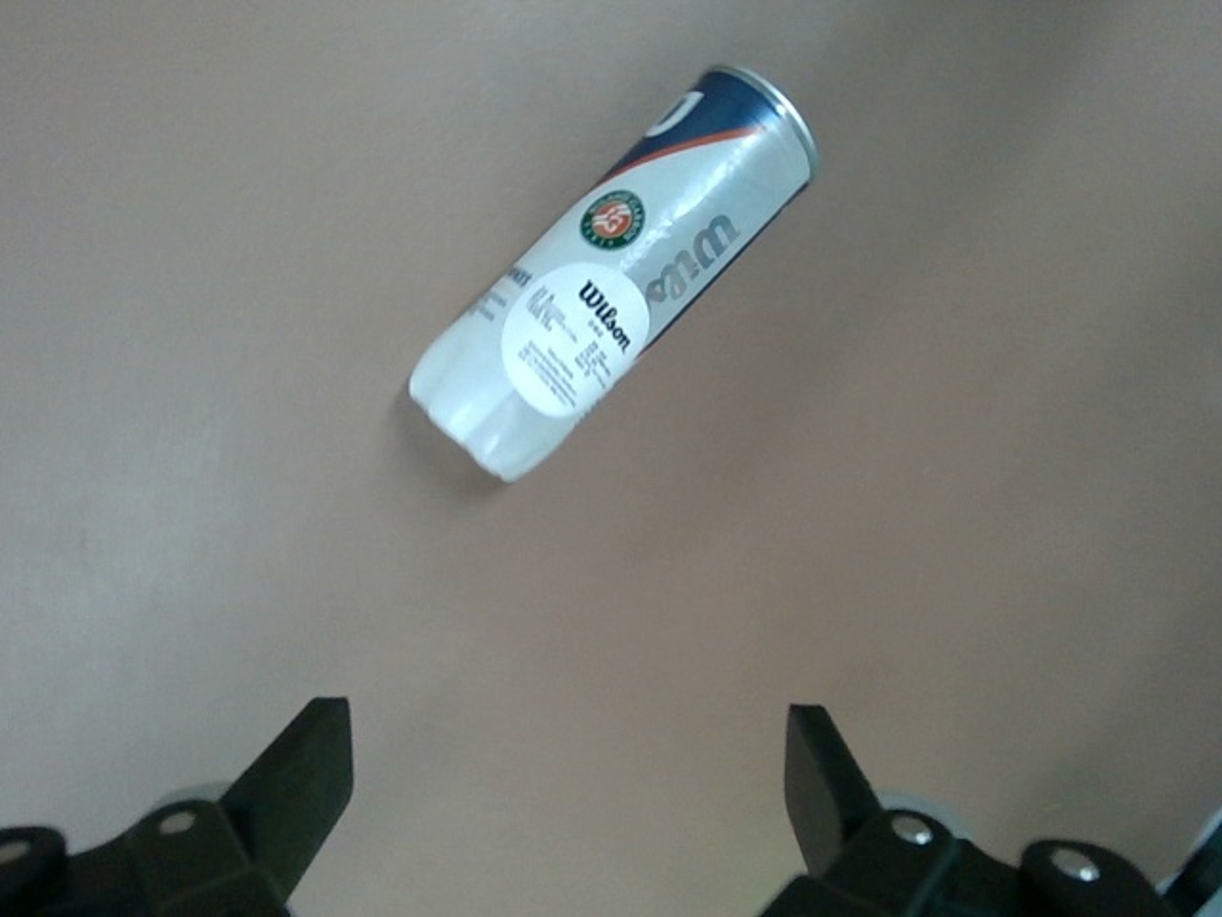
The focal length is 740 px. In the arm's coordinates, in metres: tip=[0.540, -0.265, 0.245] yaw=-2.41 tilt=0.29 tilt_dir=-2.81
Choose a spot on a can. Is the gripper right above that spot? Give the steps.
Can: pixel (510, 377)
Spot straight below the gripper: (473, 493)
Offset right in the image ~ 0.013 m
Offset up in the image ~ 0.067 m
Image right, in the arm's axes = (cos(yaw), sin(yaw)) = (cos(-2.41), sin(-2.41)) = (-0.744, -0.668)
Image up, in the arm's axes = (-sin(yaw), cos(yaw)) = (0.668, -0.744)
Move = offset right * image right + offset up * image up = 0.013 * (-0.744, -0.668) + 0.067 * (0.668, -0.744) = (0.035, -0.059) m
Goal = tip + move = (0.540, -0.265) + (0.035, -0.059) = (0.575, -0.324) m
Length of the move = sqrt(0.035**2 + (-0.059)**2) = 0.069 m
Lined up (within 0.02 m)? 0.069 >= 0.02, so no
